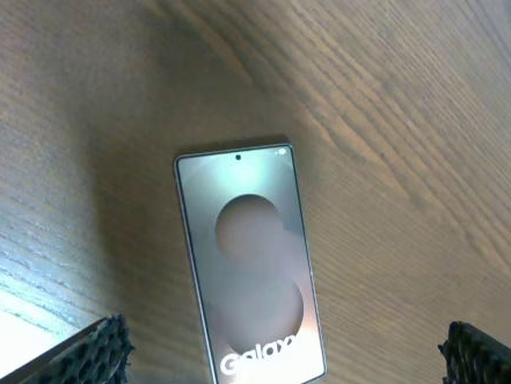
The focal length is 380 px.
- How far to the side of the end effector does the phone located at (239, 193) lie?
- left: 1.3 inches
- What's the approach distance from the fingertips to the phone located at (239, 193)?
- 5.5 inches
